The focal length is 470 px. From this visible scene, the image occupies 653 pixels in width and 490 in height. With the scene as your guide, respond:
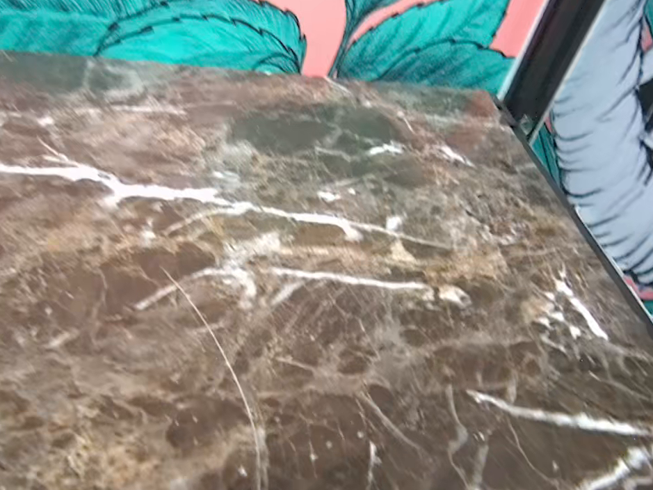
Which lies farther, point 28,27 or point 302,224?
point 28,27

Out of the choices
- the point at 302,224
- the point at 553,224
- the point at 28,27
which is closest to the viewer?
the point at 302,224

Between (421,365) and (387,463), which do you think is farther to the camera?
(421,365)

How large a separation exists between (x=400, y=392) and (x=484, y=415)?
0.122 ft

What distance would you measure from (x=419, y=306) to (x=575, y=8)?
1.000 feet

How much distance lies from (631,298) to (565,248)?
1.71 inches

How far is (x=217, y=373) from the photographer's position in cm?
19.0

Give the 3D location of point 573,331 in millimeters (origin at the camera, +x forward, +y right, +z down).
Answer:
(246, 126, 43)

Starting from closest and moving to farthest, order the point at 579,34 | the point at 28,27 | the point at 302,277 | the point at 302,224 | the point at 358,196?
the point at 302,277, the point at 302,224, the point at 358,196, the point at 28,27, the point at 579,34

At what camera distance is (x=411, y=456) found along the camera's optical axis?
18.1cm

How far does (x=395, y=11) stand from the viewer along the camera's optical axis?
0.402m

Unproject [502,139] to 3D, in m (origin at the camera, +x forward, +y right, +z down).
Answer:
(0.372, 0.131, -0.071)

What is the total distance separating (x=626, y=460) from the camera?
7.82 inches

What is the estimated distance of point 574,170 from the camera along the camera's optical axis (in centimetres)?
41.6

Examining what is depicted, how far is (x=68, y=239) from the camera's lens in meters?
0.226

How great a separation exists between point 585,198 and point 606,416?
0.233 meters

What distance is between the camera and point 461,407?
0.201 meters

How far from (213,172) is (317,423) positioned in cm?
15.9

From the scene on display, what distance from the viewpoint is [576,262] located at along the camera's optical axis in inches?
11.31

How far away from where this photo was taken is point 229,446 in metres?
0.169

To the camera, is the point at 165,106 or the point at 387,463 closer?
the point at 387,463

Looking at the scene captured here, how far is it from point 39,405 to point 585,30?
1.475ft

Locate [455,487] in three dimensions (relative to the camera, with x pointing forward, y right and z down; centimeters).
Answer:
(17.6, 5.0, 8.8)
